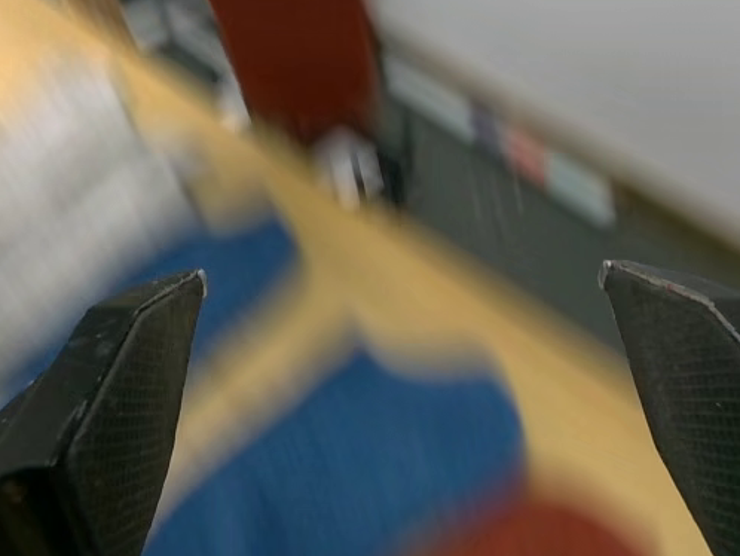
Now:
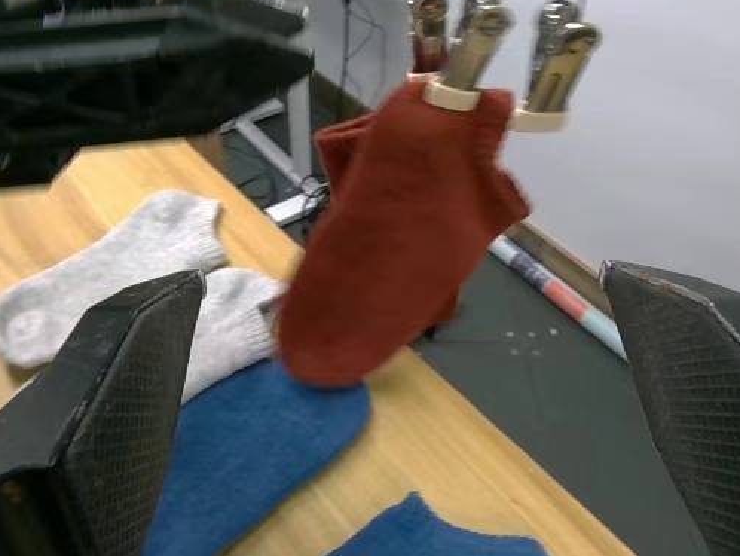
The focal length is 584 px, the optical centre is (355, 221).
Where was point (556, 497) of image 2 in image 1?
[508, 332]
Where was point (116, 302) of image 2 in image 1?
on the gripper
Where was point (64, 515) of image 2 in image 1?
on the gripper
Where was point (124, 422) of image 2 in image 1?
on the gripper
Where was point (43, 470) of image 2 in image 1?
on the gripper
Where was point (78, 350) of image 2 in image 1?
on the gripper
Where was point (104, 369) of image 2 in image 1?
on the gripper
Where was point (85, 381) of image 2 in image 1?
on the gripper
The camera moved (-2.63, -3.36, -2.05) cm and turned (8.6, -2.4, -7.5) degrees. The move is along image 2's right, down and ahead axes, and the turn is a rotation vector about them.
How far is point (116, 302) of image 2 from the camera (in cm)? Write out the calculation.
Same point in image 1: it moves with the camera, so can't triangulate
Estimated depth ≈ 8.3 cm
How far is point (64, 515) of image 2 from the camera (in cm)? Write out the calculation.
Same point in image 1: it moves with the camera, so can't triangulate
Estimated depth ≈ 6.0 cm
